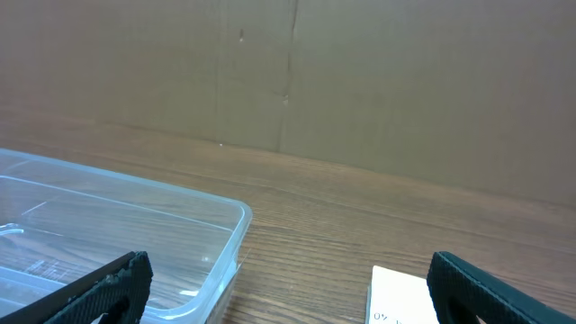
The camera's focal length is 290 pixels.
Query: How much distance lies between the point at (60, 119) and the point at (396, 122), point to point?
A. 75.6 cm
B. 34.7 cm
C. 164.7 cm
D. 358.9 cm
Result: A
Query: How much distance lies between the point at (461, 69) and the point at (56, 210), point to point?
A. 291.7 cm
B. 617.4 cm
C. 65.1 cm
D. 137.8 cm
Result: C
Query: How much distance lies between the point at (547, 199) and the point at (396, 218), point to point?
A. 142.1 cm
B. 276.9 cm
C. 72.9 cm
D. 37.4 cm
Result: D
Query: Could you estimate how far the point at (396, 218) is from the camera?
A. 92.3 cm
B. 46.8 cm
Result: B
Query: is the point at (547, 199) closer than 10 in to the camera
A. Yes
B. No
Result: B
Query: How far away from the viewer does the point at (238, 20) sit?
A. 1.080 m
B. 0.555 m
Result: B
